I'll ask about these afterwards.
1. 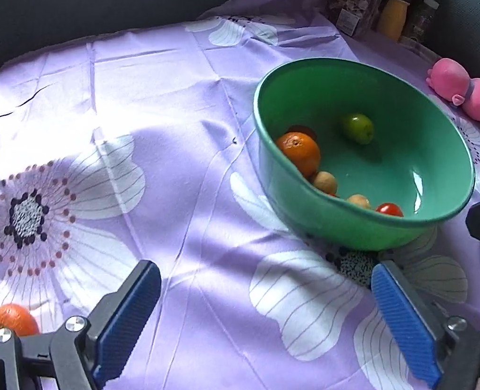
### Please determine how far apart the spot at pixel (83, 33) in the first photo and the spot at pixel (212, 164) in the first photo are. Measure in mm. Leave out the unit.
440

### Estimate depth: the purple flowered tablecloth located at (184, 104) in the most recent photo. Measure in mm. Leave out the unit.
317

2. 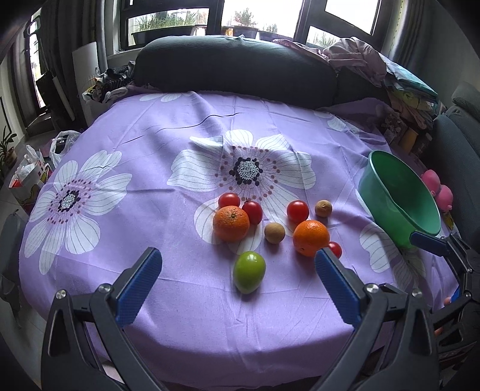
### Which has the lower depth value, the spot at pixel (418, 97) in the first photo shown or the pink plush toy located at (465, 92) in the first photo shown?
spot at pixel (418, 97) in the first photo shown

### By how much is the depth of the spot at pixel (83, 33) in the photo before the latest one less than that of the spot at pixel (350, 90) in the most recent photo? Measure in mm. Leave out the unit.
103

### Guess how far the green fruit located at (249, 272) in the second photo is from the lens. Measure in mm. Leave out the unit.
169

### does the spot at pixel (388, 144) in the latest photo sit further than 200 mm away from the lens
Yes

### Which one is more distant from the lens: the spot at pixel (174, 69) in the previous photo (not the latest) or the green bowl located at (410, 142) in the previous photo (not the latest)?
spot at pixel (174, 69) in the previous photo (not the latest)

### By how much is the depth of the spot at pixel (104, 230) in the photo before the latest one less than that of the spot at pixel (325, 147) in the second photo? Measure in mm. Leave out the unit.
173

